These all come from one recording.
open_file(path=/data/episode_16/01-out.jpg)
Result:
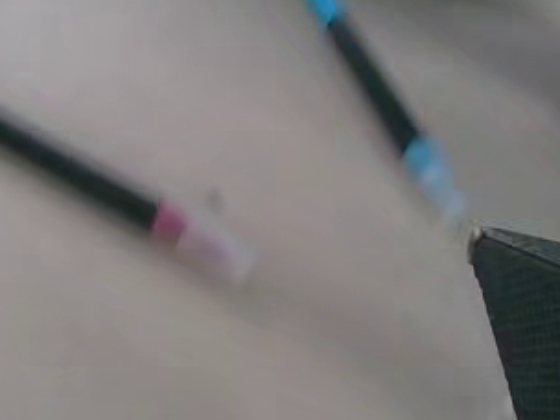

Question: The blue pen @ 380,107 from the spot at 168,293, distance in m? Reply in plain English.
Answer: Roughly 0.127 metres in a straight line.

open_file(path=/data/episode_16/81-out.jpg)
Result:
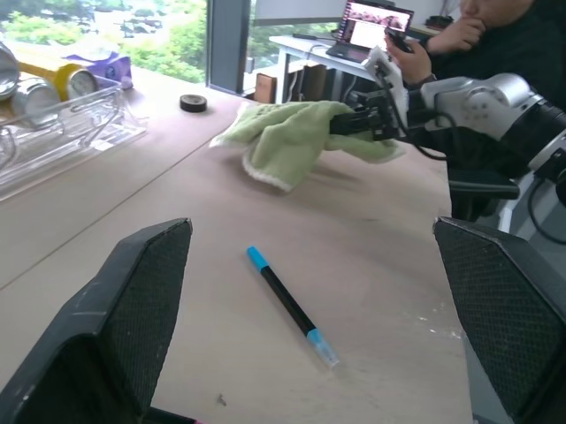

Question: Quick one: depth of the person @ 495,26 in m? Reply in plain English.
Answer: 0.850 metres or so.

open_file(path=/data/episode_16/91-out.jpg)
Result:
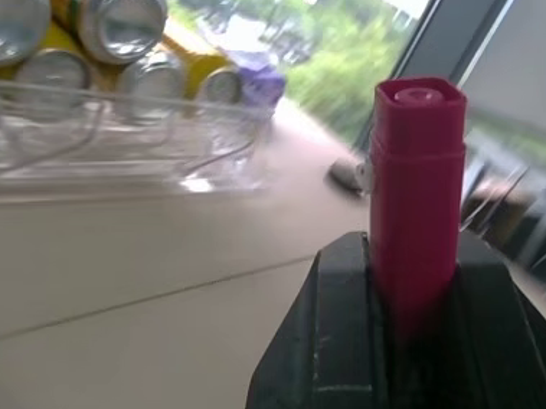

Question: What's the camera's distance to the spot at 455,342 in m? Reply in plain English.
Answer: About 0.065 metres.

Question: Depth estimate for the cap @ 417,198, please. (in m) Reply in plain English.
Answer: Around 0.068 metres.

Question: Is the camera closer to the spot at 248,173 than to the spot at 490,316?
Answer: no

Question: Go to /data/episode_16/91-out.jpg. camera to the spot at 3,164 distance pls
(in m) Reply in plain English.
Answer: I'd say 0.344 metres.

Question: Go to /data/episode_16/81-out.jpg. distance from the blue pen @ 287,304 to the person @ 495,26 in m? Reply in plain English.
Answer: It comes to 0.923 metres.

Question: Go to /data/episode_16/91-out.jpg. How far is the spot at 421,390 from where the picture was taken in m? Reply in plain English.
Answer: 0.074 metres, roughly.

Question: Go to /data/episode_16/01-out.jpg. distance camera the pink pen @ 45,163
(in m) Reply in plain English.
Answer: Maybe 0.218 metres.

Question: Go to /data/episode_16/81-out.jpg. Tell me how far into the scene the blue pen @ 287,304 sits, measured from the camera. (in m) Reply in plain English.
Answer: About 0.304 metres.

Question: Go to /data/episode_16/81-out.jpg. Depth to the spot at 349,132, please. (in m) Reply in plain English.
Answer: I'd say 0.434 metres.

